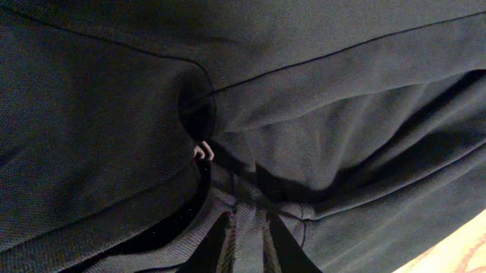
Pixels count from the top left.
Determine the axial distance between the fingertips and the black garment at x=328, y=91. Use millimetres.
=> ~64 mm.
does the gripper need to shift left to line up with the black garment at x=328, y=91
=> No.
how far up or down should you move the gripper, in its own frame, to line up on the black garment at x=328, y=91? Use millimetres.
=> 34 mm up.
